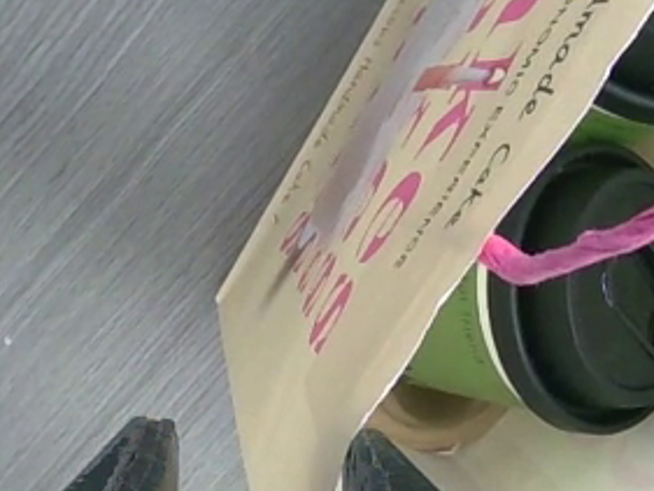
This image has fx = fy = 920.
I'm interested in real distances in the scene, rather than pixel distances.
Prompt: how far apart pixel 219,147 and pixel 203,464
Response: roughly 5.7 inches

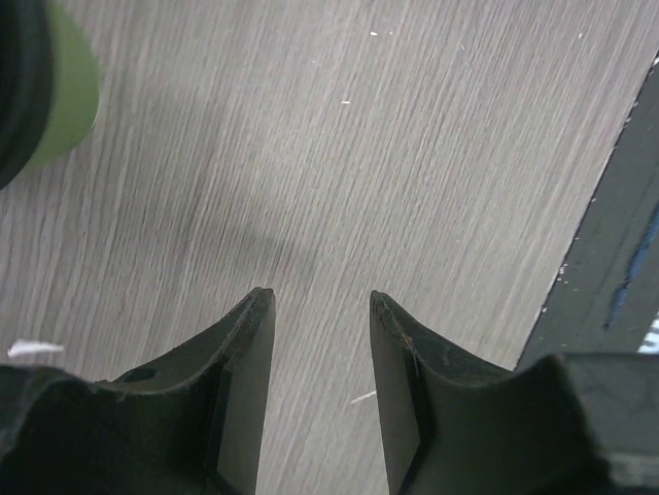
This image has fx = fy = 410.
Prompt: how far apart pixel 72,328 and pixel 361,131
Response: roughly 6.7 inches

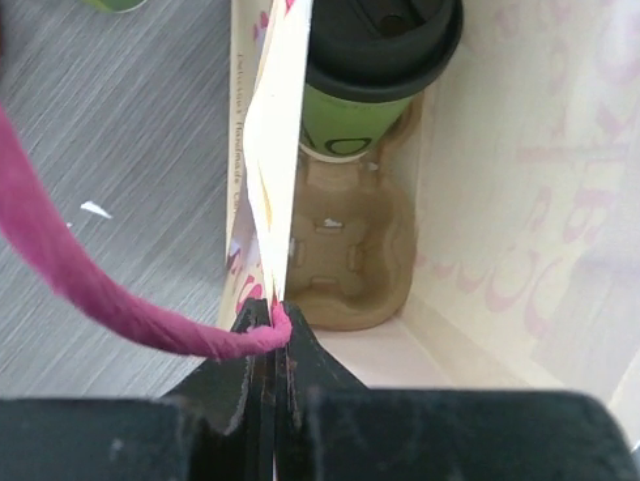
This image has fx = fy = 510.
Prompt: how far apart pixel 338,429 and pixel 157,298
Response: roughly 14.1 inches

